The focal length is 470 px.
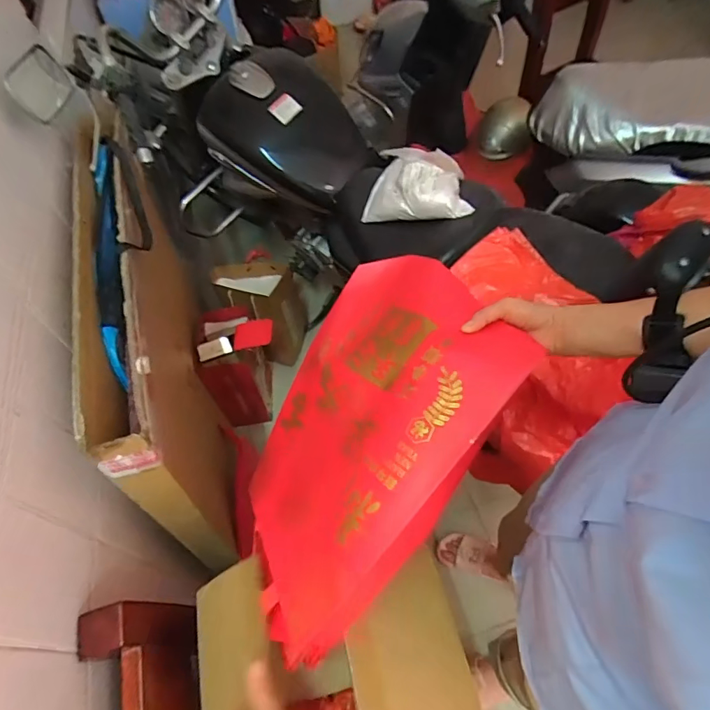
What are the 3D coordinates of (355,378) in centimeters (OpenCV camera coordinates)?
(0.0, 3.1, 62.4)

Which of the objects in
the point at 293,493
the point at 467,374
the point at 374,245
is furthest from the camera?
the point at 374,245

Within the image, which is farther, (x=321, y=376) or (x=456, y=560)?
(x=456, y=560)

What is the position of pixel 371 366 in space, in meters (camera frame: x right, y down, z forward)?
(0.021, 0.015, 0.607)

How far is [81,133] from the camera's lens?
109.1 cm

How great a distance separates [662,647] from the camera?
19.9 cm

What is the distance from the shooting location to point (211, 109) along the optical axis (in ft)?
3.82

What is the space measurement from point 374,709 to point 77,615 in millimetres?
388

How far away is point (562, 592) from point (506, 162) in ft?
5.64

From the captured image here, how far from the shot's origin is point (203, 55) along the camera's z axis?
50.52 inches

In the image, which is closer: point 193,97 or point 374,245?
point 374,245

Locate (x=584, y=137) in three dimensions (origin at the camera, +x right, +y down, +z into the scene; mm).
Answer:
(677, -642, 1380)

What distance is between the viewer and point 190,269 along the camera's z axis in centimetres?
157.8

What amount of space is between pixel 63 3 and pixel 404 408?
1.98m

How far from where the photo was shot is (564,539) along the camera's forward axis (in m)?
0.41

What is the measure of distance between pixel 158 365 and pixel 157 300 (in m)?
0.20

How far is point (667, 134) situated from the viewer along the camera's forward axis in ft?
3.90

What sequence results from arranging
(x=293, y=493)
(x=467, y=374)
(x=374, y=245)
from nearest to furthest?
(x=467, y=374), (x=293, y=493), (x=374, y=245)

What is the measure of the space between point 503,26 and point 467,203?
0.75 meters

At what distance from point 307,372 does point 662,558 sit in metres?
0.54

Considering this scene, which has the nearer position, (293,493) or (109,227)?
(293,493)

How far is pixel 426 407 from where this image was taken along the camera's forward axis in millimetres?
523

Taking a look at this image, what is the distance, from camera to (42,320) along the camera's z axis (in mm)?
730
